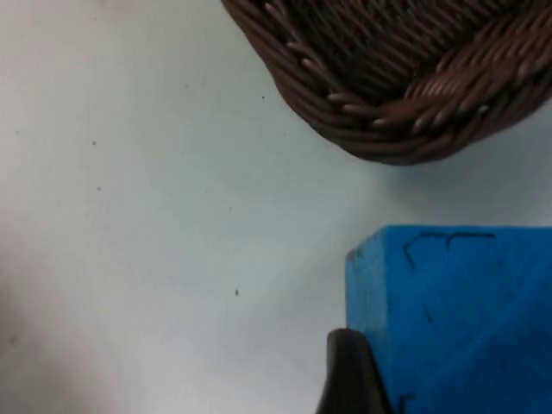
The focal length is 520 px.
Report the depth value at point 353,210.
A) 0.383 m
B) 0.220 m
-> B) 0.220 m
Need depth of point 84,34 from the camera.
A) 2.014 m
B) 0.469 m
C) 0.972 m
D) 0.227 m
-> D) 0.227 m
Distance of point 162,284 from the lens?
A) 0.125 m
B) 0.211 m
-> B) 0.211 m
